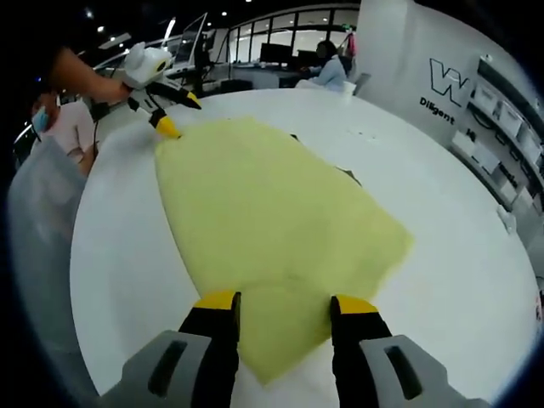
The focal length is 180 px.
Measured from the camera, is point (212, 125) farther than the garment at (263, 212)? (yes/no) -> Yes
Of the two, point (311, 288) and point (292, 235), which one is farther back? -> Point (292, 235) is further.
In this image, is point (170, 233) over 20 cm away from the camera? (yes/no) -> No
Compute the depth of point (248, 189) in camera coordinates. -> Around 19.5 cm.
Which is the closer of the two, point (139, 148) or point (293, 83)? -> Point (139, 148) sits closer.
